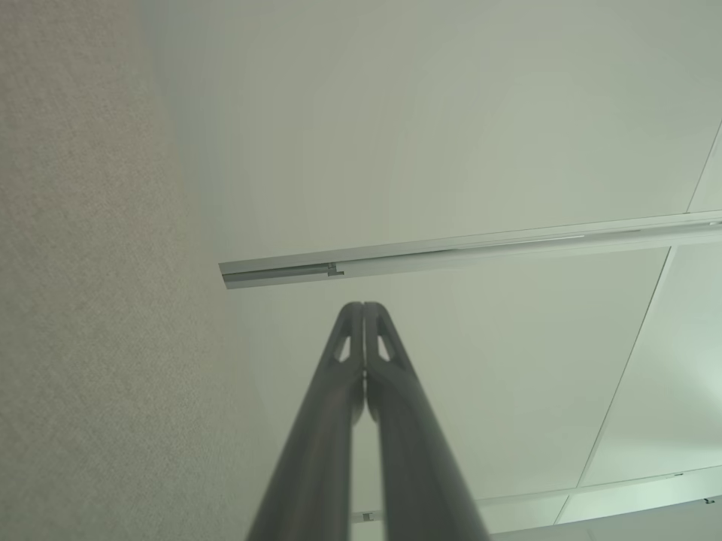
**I need to know which of point (597, 509) and point (606, 25) is farther from the camera.**
point (597, 509)

**what is distance of point (656, 348) to the camera
Use inches. Leave out the unit.**
38.4

**How far would I have to move to get from point (606, 25) to point (554, 89) in a straight line? Use inches. Leave out the unit.**
4.6

**Quick one: depth of point (326, 123)? Use inches. Leave out the unit.**
25.2

